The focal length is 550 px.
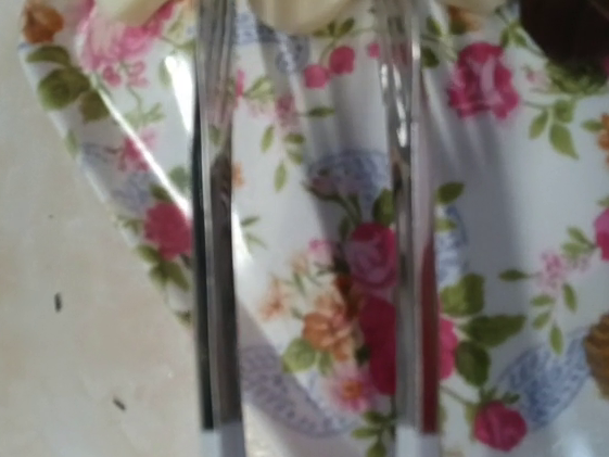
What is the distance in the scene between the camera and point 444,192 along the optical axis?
0.129 m

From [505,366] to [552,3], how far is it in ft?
0.270

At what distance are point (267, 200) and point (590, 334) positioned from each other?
0.084 meters

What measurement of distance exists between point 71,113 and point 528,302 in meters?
0.124

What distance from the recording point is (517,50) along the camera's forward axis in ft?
0.411

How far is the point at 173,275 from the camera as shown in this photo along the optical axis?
13.0 cm

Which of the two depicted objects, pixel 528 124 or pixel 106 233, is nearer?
pixel 528 124

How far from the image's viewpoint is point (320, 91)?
13.5 cm

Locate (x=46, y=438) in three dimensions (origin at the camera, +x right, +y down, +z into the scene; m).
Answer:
(-0.078, 0.063, 0.153)

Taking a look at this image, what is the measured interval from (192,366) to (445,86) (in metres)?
0.097

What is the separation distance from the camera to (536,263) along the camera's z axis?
0.407 ft

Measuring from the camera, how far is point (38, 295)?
0.154 m

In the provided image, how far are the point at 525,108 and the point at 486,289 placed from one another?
1.74 inches

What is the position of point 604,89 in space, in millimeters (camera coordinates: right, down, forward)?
(72, -33, 121)

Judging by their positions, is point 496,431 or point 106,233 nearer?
point 496,431

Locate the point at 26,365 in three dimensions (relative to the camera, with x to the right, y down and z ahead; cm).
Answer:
(-8.4, 4.1, 15.5)

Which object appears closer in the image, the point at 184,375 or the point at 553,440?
the point at 553,440

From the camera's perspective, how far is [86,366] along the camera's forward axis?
0.494 feet

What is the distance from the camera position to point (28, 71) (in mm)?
136

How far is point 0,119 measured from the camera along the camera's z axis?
0.158m
